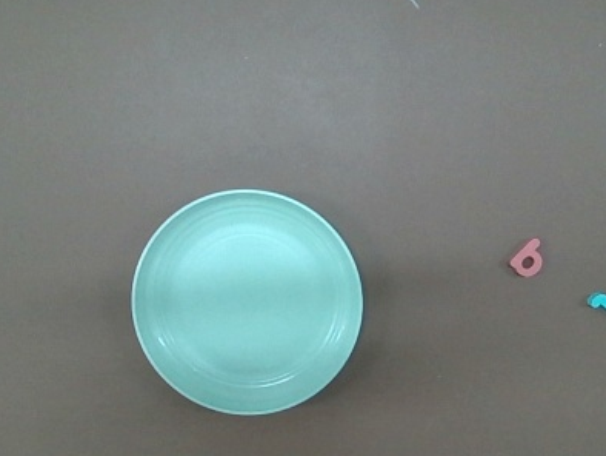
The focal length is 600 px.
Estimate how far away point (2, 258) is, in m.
0.53
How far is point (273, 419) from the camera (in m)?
0.56
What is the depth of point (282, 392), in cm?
53.3
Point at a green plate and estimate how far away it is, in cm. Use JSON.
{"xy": [246, 287], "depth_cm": 53.3}
